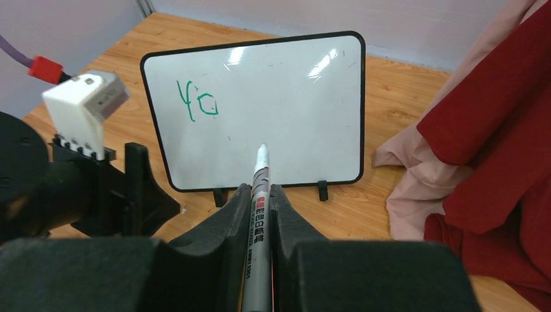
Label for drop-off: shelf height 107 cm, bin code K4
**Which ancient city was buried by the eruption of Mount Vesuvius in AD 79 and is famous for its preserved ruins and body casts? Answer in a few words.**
Pompeii, in Italy

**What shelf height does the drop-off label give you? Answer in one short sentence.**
The label gives a shelf height of 107 cm.

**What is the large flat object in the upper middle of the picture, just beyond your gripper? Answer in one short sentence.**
It is a whiteboard with a black border and some green writing on it.

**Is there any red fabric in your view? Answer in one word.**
Yes

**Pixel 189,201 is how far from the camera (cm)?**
45.5 cm

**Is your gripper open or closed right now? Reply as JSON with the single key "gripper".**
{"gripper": "closed"}

